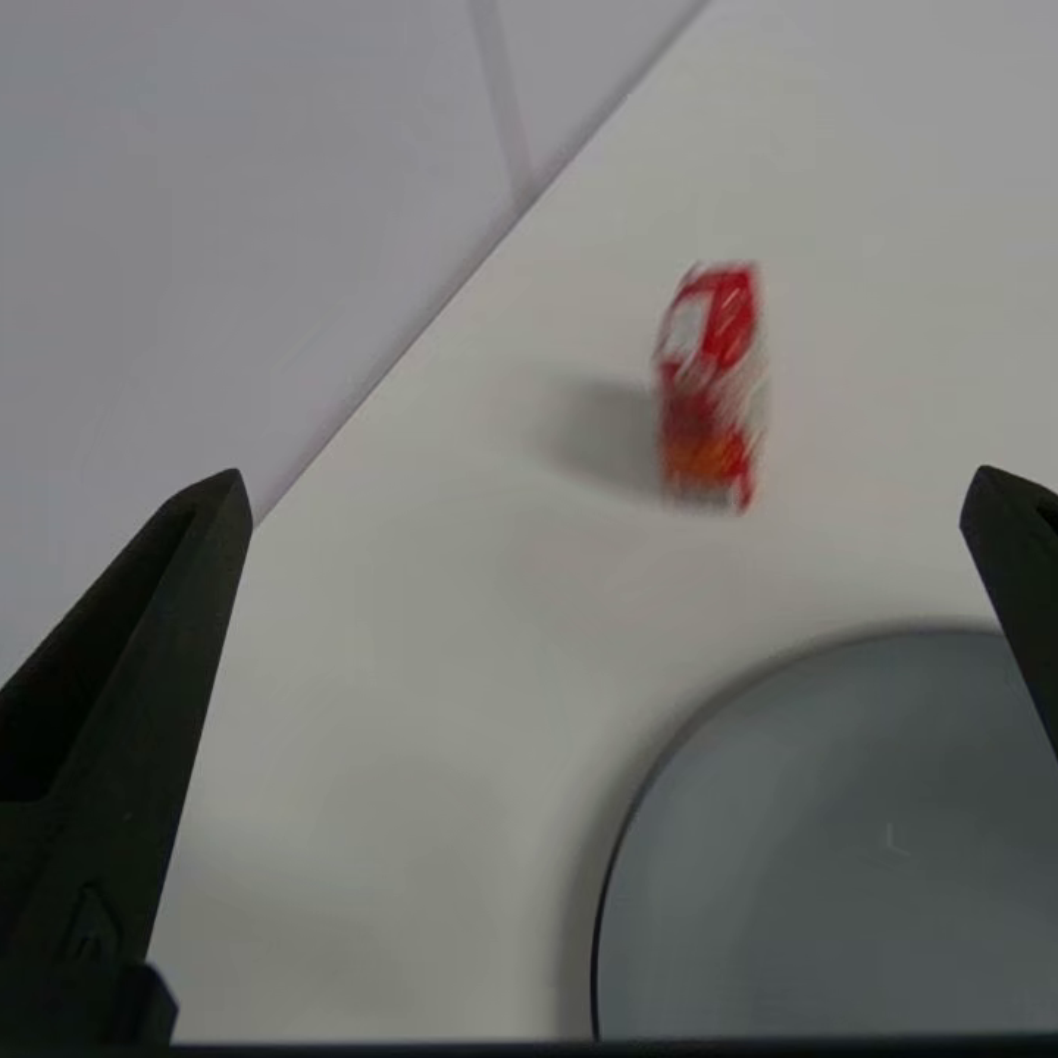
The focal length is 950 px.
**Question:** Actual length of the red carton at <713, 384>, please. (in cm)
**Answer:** 9.7 centimeters

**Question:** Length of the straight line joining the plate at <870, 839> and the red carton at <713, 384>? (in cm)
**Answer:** 16.2 centimeters

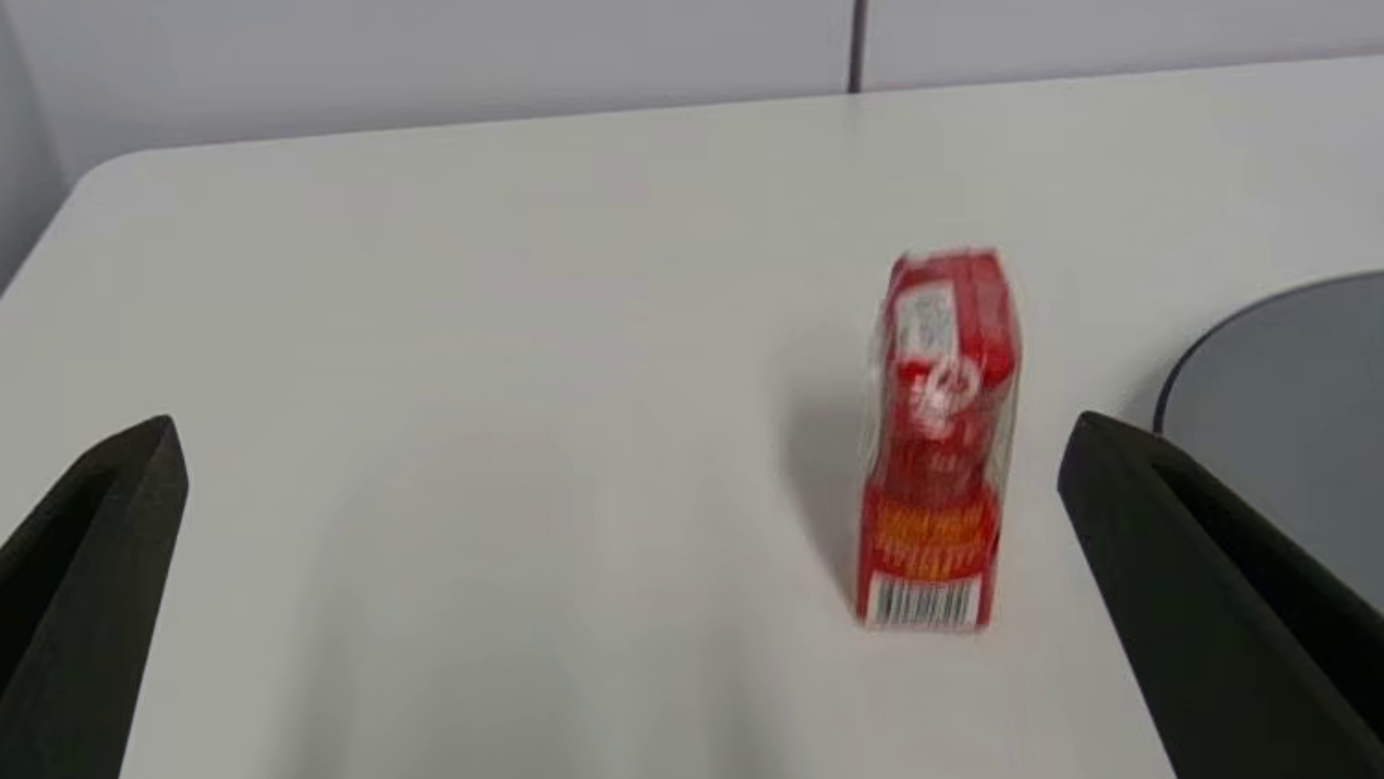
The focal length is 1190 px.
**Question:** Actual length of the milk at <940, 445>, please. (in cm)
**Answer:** 9.6 centimeters

